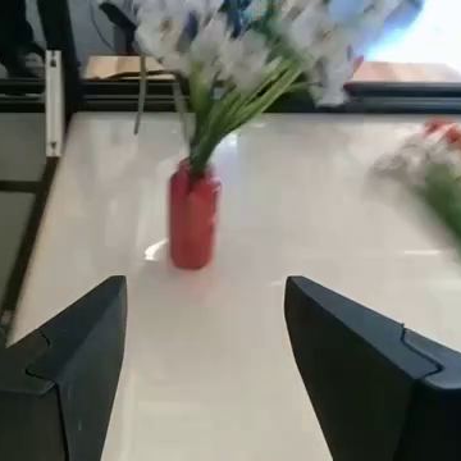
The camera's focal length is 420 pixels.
depth at the red vase	39.8 cm
object width the red vase	4.8 cm
